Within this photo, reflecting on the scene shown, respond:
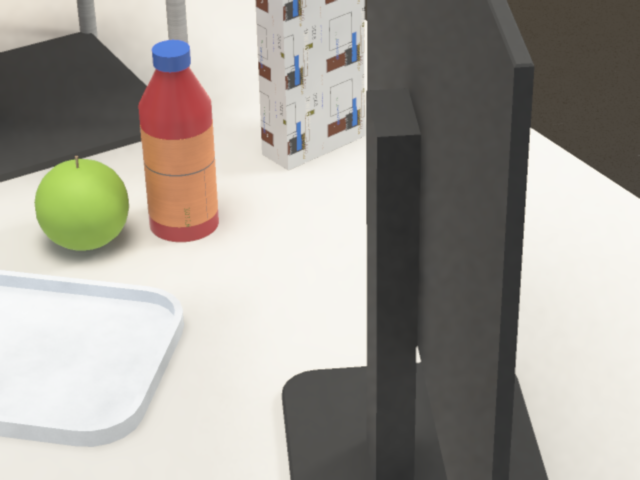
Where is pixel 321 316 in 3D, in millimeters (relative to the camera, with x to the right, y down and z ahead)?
(1, 59, 1247)

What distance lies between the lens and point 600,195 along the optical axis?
1.38 metres

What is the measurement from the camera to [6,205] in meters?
1.39

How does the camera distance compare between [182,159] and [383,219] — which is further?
[182,159]

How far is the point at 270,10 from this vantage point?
135.4cm

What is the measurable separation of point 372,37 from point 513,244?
0.50m

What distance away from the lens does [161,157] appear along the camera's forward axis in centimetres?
129.3

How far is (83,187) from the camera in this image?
50.64 inches

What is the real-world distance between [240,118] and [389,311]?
556 millimetres

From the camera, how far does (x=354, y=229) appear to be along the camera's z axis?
1.35m

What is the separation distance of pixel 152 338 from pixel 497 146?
586 mm

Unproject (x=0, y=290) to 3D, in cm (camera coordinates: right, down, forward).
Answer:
(-25.1, 4.0, 127.8)

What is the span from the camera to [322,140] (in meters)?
1.44

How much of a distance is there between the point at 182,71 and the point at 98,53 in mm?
355

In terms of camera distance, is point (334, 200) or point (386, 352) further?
point (334, 200)

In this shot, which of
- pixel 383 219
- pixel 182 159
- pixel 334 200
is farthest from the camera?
pixel 334 200

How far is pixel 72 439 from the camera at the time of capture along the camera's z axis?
1.12 m

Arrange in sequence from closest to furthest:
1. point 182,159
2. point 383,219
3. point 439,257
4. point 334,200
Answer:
point 439,257 → point 383,219 → point 182,159 → point 334,200

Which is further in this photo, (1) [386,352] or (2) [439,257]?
(1) [386,352]

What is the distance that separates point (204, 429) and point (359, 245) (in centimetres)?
25.4

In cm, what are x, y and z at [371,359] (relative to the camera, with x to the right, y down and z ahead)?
(3.3, 7.6, 103.7)

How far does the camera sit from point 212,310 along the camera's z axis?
1256 millimetres

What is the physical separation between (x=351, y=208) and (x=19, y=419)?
371 mm
